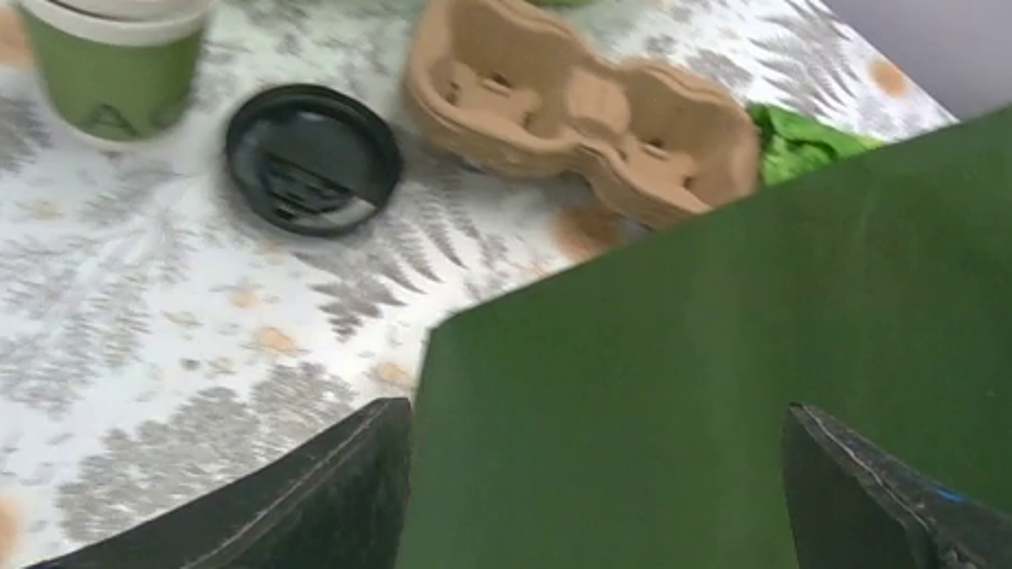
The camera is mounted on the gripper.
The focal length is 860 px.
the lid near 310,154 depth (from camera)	46.4 centimetres
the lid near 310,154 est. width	8.7 centimetres
